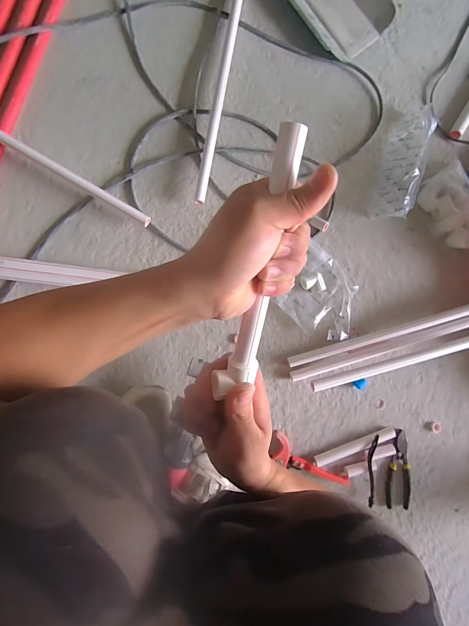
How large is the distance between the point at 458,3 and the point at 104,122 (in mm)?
853

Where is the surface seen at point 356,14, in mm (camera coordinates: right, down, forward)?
(259, -636, 632)

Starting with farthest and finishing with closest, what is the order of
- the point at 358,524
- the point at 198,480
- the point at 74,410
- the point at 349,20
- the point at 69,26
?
the point at 349,20 > the point at 69,26 > the point at 198,480 > the point at 358,524 > the point at 74,410

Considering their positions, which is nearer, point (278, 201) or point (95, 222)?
point (278, 201)

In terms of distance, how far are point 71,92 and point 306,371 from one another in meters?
0.72

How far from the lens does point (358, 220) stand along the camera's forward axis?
64.7 cm

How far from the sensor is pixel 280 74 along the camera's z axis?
63.4 centimetres

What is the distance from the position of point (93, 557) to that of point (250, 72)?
2.616 feet

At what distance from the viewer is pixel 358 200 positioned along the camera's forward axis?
0.64 m

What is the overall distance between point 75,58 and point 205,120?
0.879 ft

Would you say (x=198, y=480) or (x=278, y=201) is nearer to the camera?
(x=278, y=201)

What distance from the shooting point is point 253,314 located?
0.859ft

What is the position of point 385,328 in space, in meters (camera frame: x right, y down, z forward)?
(0.319, 0.032, 0.625)

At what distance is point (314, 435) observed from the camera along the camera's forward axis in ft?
2.01

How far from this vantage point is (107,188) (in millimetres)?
588

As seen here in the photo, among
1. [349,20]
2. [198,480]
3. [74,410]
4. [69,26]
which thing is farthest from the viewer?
[349,20]

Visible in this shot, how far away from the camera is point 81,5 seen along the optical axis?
1.925 feet

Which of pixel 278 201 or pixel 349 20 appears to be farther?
pixel 349 20

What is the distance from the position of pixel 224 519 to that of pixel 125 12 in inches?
34.42

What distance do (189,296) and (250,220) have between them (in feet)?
0.23

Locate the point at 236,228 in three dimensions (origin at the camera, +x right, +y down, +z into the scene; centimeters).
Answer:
(0.1, -5.8, 20.3)

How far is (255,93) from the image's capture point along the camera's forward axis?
2.066ft

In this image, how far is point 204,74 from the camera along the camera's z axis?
60.6 cm
